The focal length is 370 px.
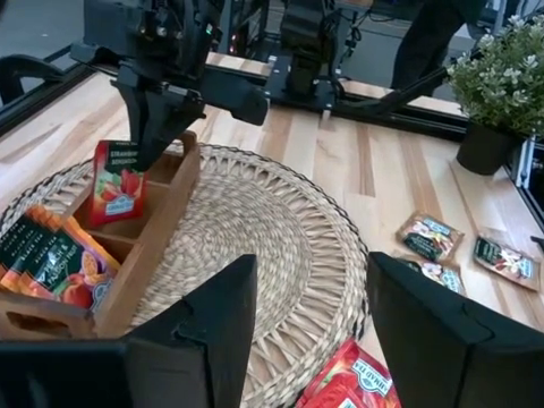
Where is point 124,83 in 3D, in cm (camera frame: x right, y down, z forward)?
(-12.8, -10.4, 31.9)

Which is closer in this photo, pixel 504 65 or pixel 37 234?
pixel 37 234

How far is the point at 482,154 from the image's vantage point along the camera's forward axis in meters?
0.543

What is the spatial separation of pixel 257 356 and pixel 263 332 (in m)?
0.022

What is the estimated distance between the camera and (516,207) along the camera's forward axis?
512 mm

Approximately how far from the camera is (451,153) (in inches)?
23.83

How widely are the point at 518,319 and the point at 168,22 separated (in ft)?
1.393

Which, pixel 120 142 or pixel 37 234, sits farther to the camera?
pixel 120 142

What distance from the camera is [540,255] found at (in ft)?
1.439

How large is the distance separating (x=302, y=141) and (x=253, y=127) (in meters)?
0.080

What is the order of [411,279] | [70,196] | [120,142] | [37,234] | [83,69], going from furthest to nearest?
[83,69] → [70,196] → [120,142] → [37,234] → [411,279]

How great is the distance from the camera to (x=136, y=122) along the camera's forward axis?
335 millimetres

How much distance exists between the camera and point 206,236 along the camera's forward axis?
1.273 feet

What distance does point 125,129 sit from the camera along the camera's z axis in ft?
1.733

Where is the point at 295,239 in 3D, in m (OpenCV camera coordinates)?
(0.026, 0.039, 0.401)

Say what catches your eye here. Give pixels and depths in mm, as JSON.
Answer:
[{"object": "wooden tray", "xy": [143, 245], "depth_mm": 306}, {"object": "red tea sachet", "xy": [119, 186], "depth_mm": 332}]

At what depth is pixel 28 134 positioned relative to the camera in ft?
1.596

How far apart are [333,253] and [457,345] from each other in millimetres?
337
